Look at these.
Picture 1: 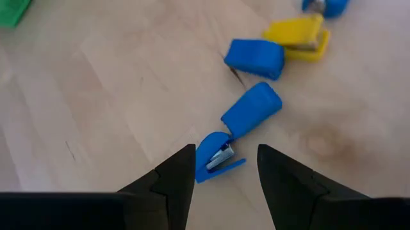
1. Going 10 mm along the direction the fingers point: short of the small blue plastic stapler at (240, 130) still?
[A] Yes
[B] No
[A]
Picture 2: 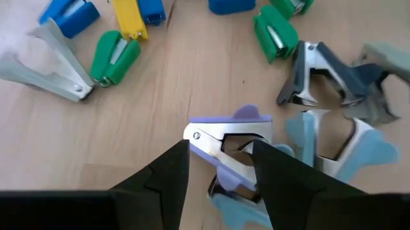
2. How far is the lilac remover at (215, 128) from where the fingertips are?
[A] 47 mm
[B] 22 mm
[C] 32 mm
[B]
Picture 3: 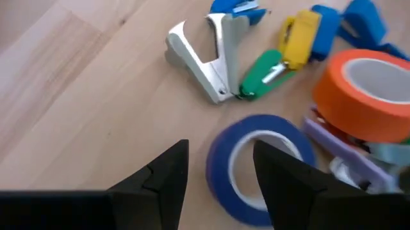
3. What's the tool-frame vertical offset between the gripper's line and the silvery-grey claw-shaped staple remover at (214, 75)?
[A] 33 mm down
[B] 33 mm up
[B]
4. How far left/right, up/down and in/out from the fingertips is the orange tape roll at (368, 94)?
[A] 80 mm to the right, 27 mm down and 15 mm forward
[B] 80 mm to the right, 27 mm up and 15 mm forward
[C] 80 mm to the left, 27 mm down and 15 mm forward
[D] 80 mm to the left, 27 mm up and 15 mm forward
[B]
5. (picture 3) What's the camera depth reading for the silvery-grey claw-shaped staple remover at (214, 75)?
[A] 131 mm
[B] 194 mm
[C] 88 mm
[A]
